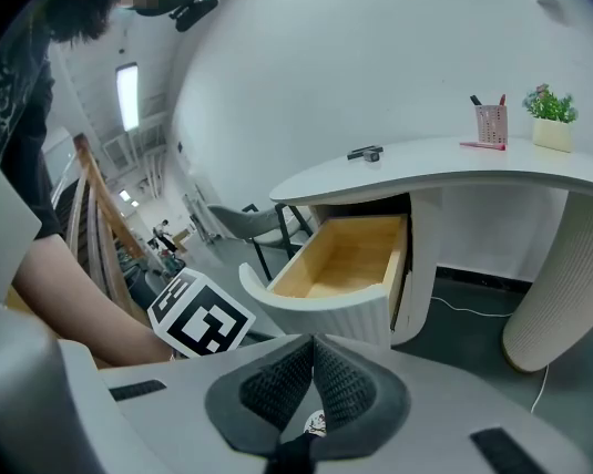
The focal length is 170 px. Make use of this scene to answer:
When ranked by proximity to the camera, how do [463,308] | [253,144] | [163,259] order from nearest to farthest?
[463,308] → [253,144] → [163,259]

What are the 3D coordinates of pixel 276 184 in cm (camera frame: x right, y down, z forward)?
(-17.2, -44.6, 139.7)

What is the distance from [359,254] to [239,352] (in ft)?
1.476

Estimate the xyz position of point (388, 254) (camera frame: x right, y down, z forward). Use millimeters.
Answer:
(252, 46, 419)

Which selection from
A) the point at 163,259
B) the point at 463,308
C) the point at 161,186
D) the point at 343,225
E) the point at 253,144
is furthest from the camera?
the point at 161,186

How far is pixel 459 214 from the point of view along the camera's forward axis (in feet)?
1.905

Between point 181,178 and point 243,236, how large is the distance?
3.718 metres

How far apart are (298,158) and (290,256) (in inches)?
26.19

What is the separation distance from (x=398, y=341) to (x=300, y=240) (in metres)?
1.191

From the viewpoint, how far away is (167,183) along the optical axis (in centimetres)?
459.3

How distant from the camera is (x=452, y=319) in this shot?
578 millimetres

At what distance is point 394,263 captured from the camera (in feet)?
0.839

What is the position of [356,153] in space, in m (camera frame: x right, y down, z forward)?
(0.195, -0.284, 0.512)

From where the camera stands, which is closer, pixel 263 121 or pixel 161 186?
pixel 263 121

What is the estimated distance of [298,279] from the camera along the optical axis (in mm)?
397

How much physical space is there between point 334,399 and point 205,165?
2.741 metres

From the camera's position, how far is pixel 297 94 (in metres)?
0.825

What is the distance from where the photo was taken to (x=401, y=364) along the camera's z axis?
2.15 inches

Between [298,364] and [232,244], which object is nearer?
[298,364]

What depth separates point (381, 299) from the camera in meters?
0.172

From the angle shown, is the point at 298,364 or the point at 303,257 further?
the point at 303,257

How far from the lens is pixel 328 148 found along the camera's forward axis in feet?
2.980

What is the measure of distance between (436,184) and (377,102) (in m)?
0.700
